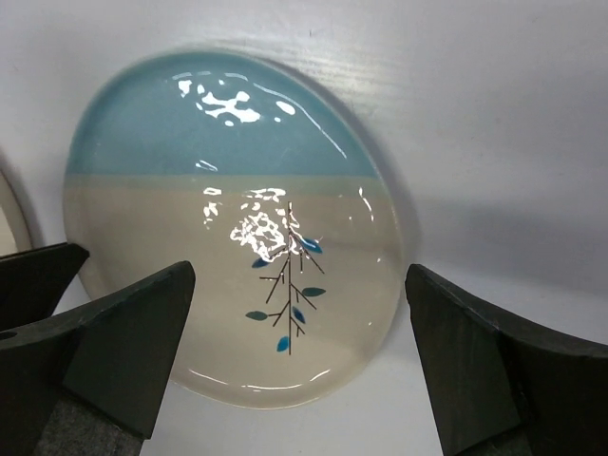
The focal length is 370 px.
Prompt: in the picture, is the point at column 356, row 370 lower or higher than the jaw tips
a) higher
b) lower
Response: b) lower

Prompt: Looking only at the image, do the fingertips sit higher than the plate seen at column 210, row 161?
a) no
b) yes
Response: a) no

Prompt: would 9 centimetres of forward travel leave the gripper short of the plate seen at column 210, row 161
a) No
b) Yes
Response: a) No

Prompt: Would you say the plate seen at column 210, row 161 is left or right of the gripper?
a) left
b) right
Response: a) left

